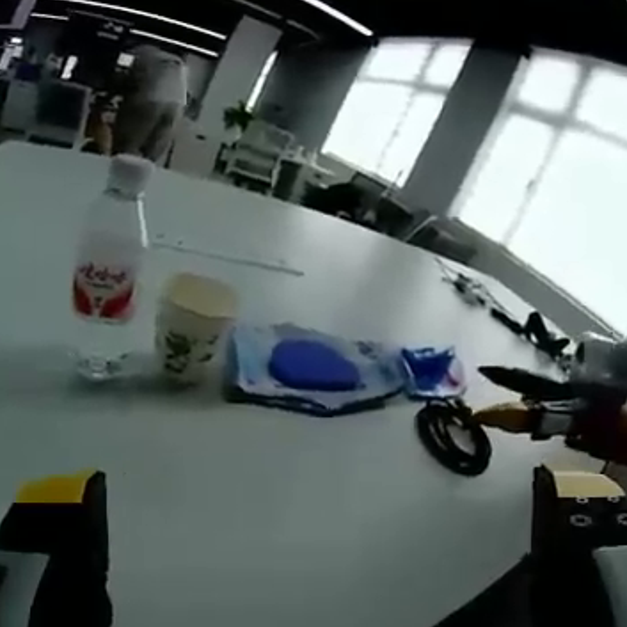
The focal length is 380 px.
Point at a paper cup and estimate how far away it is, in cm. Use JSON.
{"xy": [198, 304], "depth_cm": 29.0}
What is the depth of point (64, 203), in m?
0.54
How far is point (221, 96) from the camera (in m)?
4.67
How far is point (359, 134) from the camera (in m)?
3.80
